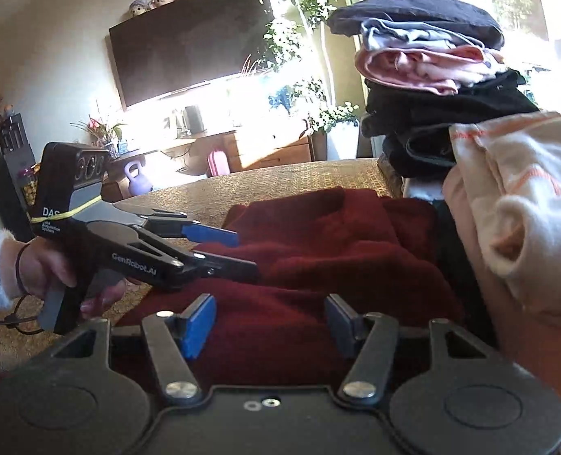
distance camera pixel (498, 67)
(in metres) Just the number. 0.307
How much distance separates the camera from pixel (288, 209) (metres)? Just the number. 0.333
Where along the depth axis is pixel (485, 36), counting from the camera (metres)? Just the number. 0.283
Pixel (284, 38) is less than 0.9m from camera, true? No
